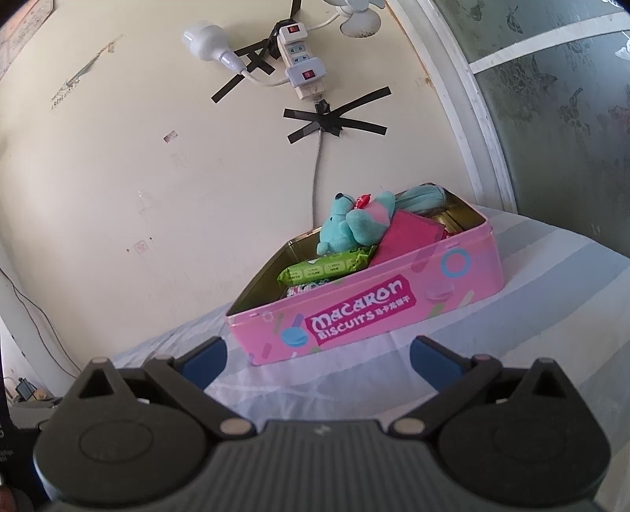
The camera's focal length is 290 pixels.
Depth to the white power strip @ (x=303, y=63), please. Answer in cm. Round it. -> 43 cm
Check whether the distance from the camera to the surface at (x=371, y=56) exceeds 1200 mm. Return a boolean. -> false
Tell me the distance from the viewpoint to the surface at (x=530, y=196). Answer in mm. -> 474 mm
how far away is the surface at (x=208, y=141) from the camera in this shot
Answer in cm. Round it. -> 53 cm
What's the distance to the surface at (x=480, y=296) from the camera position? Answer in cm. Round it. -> 26 cm
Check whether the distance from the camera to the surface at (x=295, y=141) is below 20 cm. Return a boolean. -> false
